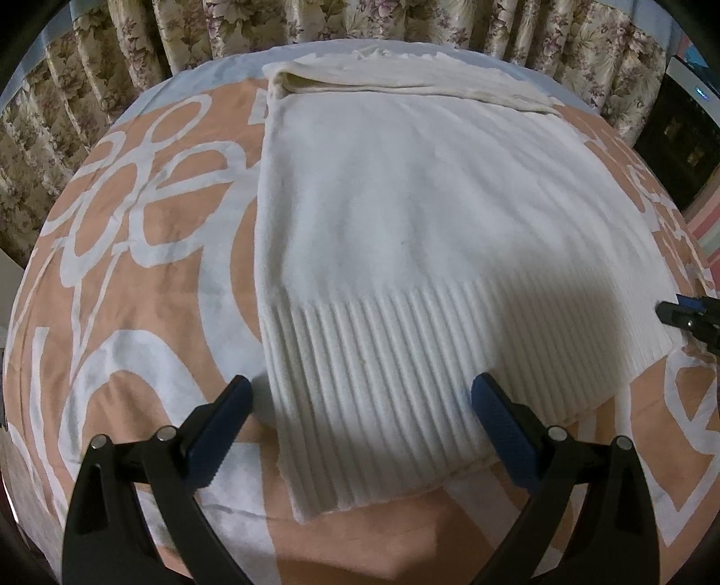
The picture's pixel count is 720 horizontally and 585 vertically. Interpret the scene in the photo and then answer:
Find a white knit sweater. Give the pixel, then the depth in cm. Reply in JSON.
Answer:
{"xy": [405, 234], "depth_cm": 14.6}

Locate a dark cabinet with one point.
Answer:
[684, 134]

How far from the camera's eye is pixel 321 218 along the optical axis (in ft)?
0.493

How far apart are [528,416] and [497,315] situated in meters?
0.062

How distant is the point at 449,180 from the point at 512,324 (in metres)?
0.105

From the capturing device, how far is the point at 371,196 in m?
0.160

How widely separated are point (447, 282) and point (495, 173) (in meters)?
0.113

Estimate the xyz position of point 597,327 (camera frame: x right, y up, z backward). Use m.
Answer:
(0.147, -0.020, -0.124)

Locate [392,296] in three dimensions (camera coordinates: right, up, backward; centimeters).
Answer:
(1.5, -0.1, -12.9)

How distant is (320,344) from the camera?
11.6cm

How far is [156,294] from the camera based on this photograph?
132 millimetres

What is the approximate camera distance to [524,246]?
14.5 centimetres

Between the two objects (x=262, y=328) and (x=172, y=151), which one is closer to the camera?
(x=262, y=328)

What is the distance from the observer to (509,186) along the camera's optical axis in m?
0.172

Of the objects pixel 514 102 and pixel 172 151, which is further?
pixel 514 102

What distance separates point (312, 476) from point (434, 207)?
15.5 centimetres

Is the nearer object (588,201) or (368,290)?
(368,290)

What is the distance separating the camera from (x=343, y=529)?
0.083m

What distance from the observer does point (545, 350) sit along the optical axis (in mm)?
116
